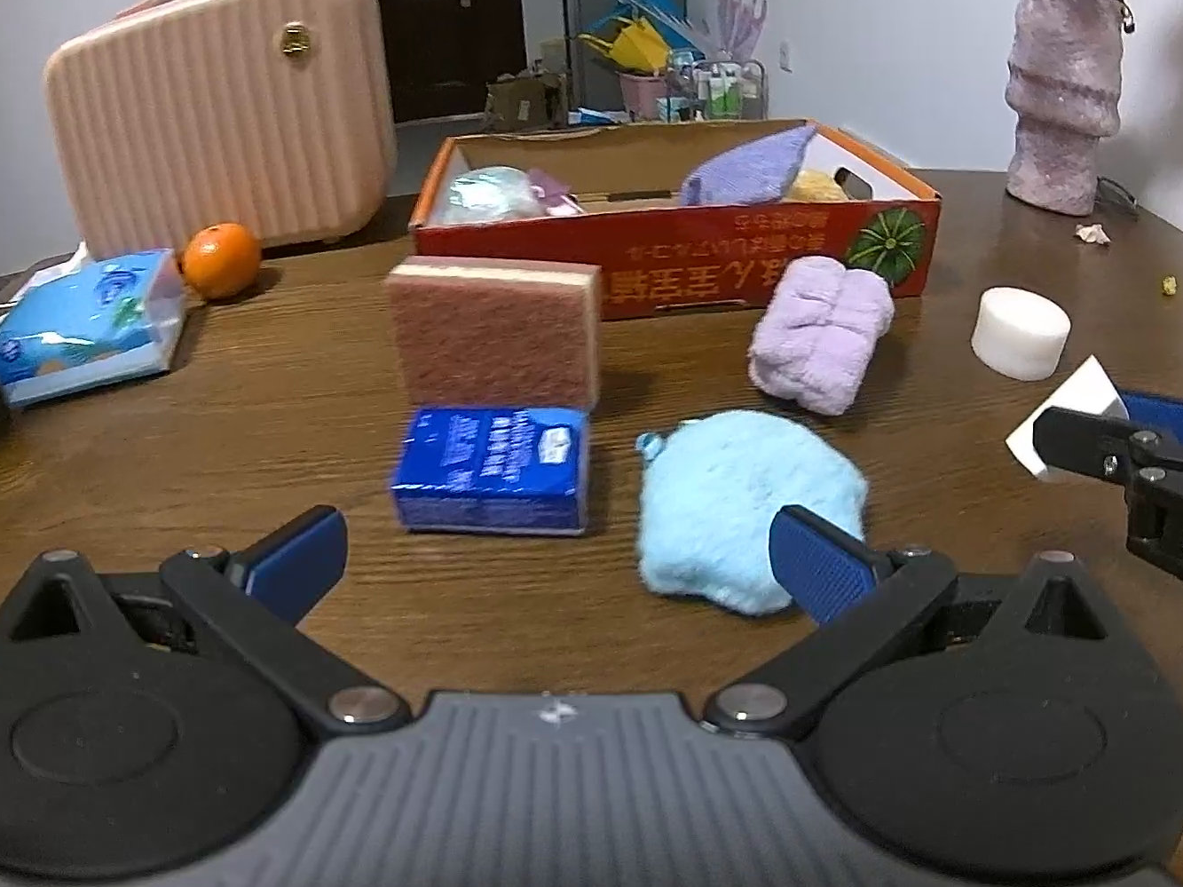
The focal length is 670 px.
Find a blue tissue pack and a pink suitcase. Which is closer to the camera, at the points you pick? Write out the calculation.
Blue tissue pack: pixel (477, 469), depth ≈ 25.2 cm
Pink suitcase: pixel (235, 96), depth ≈ 45.3 cm
Depths: 25.2 < 45.3
Closer to the camera: blue tissue pack
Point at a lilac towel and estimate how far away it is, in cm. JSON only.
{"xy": [822, 325], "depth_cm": 29.7}
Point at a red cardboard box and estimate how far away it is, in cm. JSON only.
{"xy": [664, 257], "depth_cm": 37.3}
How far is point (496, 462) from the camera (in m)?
0.256
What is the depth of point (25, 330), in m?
0.334
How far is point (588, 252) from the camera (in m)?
0.368
